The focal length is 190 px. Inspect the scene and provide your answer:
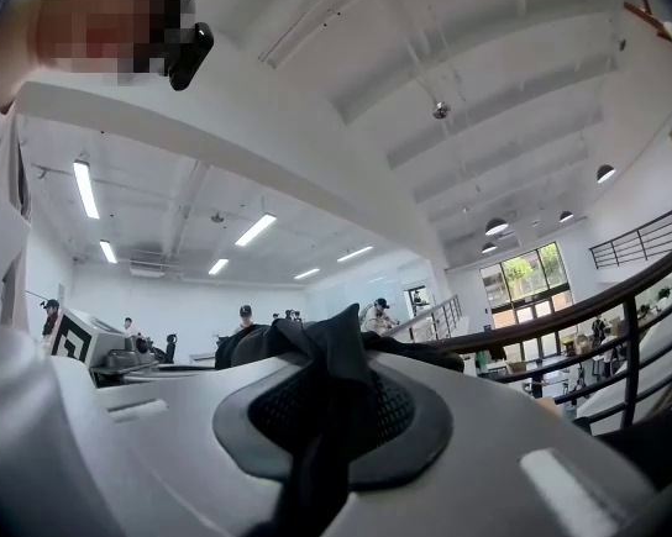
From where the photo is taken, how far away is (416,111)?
210.5cm

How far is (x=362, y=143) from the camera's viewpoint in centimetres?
246.4

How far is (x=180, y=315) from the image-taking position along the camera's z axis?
4936mm

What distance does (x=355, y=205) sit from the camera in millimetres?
1719

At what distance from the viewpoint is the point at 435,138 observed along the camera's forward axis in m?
2.594

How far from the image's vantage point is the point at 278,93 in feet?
3.928

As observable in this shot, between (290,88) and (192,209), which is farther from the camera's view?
(192,209)

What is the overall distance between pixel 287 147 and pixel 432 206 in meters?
4.630

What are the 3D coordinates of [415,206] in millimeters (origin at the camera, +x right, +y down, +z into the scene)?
(1987, -1518, 4291)

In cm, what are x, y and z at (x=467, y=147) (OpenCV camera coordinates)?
(256.9, -231.1, 276.3)

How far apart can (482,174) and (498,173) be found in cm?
55.8

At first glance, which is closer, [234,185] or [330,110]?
[330,110]

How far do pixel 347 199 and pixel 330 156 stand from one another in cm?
47.1

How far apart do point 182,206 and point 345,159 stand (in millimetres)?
3447

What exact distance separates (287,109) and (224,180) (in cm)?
212.1

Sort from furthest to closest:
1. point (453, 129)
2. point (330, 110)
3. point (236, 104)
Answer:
1. point (453, 129)
2. point (330, 110)
3. point (236, 104)

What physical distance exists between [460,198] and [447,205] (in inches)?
15.91

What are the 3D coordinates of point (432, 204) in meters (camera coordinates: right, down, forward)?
(2.594, -1.687, 4.489)

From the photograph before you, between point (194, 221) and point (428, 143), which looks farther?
point (194, 221)

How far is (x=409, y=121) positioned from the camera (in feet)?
7.482

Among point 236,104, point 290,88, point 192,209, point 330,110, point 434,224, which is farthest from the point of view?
point 434,224

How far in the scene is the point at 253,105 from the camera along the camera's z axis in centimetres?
96.1

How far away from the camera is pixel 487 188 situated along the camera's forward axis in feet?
12.660
